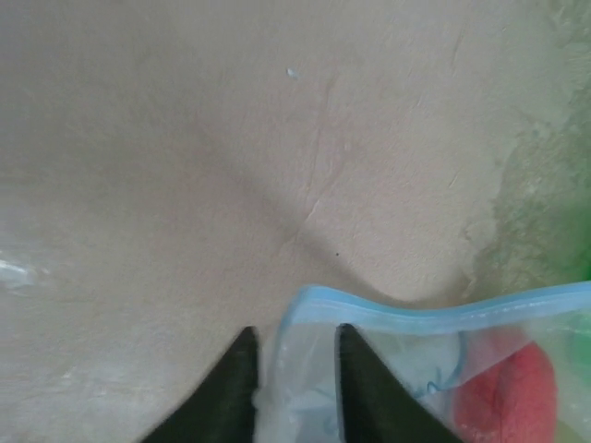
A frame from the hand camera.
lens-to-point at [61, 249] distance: 12.7 centimeters
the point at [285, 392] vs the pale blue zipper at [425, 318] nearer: The point at [285, 392]
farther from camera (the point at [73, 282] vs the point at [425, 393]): The point at [425, 393]
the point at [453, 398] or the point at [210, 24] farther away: The point at [453, 398]
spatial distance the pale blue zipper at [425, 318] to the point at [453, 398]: 4.5 centimeters
